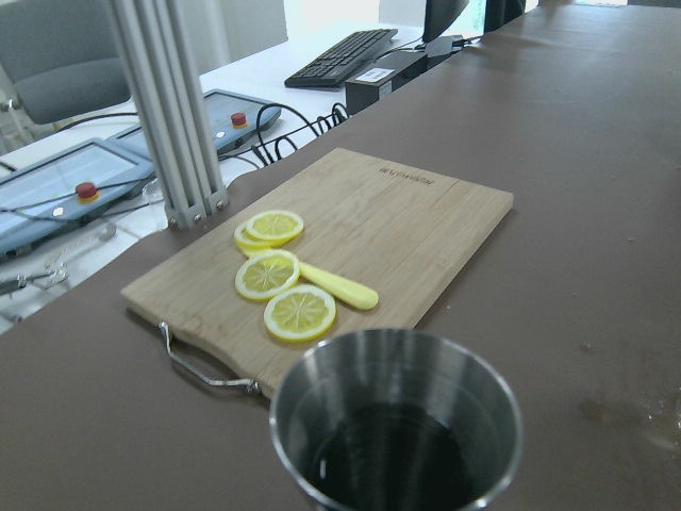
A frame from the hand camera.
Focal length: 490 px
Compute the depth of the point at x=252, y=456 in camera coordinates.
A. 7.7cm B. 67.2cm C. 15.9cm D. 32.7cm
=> D
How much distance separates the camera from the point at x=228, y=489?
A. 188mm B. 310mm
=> B
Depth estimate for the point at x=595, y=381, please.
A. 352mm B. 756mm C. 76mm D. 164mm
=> A
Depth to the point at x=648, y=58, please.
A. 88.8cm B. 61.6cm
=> A
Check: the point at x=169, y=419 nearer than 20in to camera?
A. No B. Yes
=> B
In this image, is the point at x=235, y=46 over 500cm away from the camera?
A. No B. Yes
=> A
